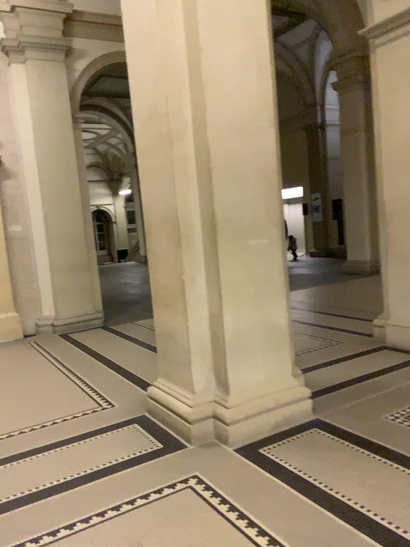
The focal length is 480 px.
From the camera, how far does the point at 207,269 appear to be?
10.4 ft

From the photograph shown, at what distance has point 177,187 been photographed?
314 cm

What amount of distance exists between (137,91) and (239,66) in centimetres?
71

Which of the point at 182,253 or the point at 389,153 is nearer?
the point at 182,253

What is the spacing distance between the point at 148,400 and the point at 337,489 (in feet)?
6.04

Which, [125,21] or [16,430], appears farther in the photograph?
[16,430]

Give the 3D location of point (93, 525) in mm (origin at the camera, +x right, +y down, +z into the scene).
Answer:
(-540, 1226, 2348)

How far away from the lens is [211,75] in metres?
2.98

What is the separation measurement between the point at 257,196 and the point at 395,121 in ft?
7.36

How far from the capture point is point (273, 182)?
3271mm

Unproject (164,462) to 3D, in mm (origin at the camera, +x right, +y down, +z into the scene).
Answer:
(-246, 1138, 2910)

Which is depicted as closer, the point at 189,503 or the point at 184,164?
the point at 189,503

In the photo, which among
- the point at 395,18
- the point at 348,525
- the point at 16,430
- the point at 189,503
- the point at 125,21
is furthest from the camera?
the point at 395,18

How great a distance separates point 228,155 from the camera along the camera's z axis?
3.06m

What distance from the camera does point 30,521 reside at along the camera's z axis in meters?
2.41

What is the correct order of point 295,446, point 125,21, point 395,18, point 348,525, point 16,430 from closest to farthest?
1. point 348,525
2. point 295,446
3. point 125,21
4. point 16,430
5. point 395,18

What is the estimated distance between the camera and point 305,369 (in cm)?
436

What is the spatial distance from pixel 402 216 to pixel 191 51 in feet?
9.02

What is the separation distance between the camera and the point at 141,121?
128 inches

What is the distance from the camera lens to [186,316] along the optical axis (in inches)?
126

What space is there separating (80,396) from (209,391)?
4.84 feet

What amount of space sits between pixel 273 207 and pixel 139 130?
1058 mm

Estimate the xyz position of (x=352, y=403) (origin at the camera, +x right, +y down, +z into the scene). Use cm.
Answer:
(108, 94, 351)
